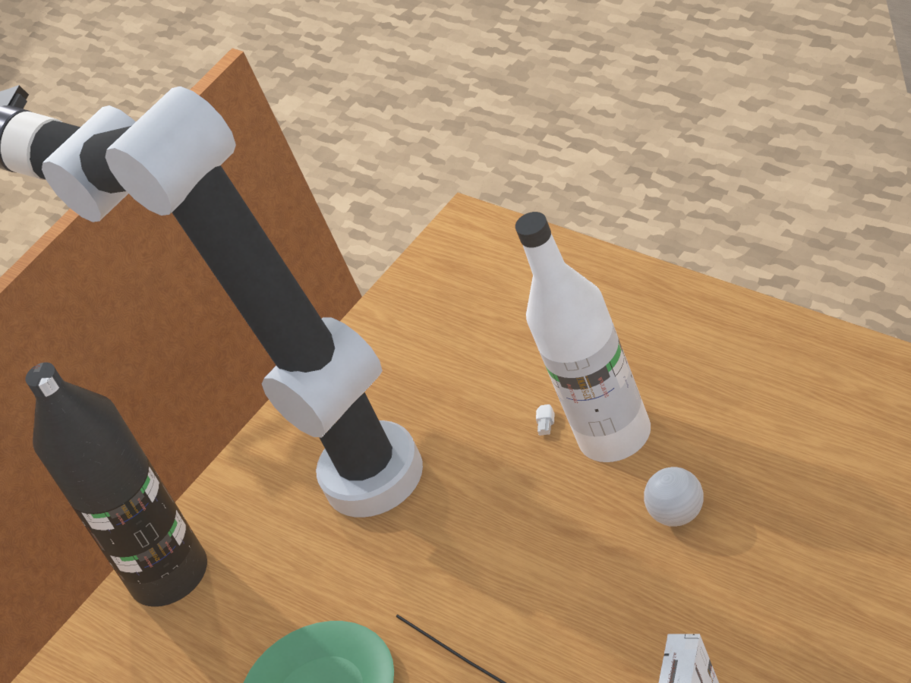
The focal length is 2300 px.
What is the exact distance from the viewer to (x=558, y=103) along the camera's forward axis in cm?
377.4

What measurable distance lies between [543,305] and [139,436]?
2.696 ft

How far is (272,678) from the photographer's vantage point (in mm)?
2231

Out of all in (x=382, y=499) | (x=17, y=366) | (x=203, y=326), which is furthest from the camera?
(x=203, y=326)

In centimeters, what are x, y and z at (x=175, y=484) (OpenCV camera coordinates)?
(-35.2, 18.0, 289.4)

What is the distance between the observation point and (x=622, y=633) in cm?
214.9

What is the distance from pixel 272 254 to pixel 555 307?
0.893ft

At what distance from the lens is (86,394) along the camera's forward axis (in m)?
2.204

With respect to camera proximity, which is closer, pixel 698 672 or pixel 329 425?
pixel 698 672

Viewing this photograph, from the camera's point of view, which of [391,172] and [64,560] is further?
[391,172]

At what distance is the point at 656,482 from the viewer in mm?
2189

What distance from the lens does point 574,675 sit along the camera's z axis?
213.3 centimetres

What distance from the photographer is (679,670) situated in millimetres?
2000

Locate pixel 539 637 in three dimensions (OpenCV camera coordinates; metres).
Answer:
(0.079, 0.279, 2.176)

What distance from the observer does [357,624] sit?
2.237 meters

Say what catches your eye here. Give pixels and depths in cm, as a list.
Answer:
- plug (544, 419): 235.0 cm

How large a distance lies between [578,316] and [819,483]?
11.16 inches

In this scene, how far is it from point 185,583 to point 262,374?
64.5 cm
